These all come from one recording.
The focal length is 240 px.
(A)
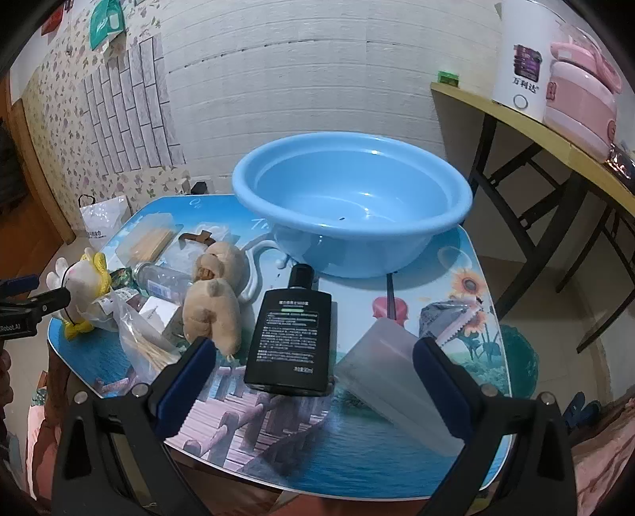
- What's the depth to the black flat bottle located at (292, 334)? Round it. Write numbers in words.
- eighteen centimetres
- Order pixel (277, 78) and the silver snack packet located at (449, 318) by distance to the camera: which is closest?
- the silver snack packet located at (449, 318)
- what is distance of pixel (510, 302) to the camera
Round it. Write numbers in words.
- forty centimetres
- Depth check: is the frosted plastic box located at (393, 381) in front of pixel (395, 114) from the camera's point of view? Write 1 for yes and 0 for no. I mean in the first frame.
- 1
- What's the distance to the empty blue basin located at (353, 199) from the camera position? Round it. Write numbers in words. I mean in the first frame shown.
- thirty-five centimetres
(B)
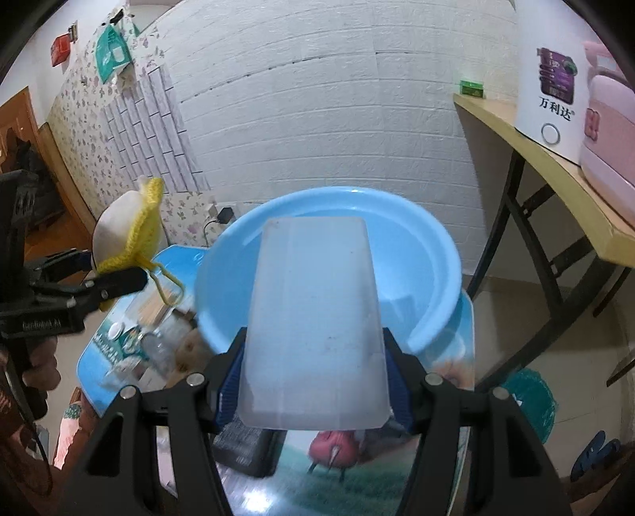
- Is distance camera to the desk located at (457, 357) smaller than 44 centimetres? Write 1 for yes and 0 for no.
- 1
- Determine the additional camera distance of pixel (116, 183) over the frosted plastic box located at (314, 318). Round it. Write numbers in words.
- ninety-four centimetres
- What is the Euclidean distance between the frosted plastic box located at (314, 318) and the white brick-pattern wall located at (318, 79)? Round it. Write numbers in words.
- sixty-seven centimetres
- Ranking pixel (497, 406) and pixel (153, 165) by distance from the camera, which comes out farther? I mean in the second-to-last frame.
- pixel (153, 165)
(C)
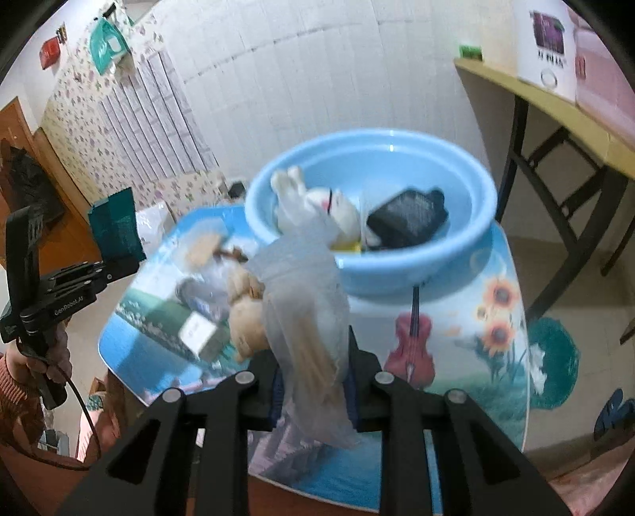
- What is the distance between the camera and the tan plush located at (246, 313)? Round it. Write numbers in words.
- twenty-one centimetres
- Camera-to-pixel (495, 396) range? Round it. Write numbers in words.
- fifteen centimetres
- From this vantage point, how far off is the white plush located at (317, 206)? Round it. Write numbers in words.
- twenty-five centimetres
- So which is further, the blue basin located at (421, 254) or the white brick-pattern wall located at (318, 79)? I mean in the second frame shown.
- the white brick-pattern wall
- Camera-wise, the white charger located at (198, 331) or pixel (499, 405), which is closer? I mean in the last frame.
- pixel (499, 405)
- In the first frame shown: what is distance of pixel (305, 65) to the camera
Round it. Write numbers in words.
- fifty-three centimetres
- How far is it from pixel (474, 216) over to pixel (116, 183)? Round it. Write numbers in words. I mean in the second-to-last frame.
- one hundred eighty-one centimetres
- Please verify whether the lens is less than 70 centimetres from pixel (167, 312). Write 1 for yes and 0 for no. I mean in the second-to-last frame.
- 1
